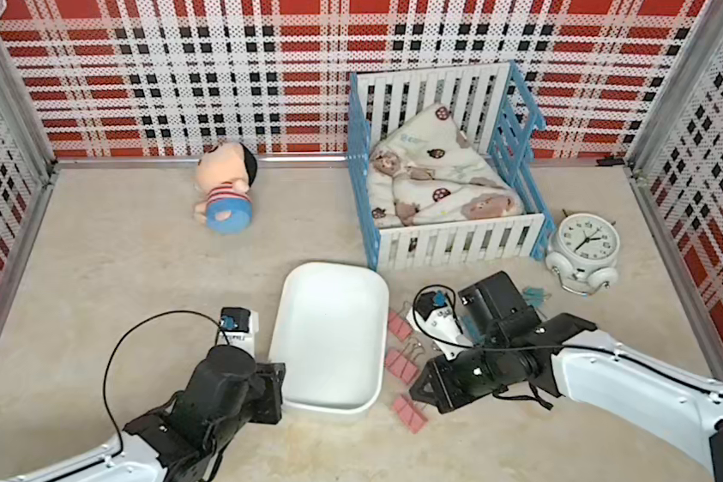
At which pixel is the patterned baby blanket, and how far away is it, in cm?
(425, 171), 119.2 cm
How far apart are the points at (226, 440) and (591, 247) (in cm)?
68.4
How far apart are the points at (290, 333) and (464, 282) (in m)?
0.311
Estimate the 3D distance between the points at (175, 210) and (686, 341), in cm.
88.4
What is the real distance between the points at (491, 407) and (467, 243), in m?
0.267
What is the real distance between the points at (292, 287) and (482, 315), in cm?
34.5
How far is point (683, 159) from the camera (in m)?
1.151
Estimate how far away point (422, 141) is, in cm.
115.2
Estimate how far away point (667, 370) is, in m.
0.541
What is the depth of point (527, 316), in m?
0.713
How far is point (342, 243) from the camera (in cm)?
112.1
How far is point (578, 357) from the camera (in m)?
0.601
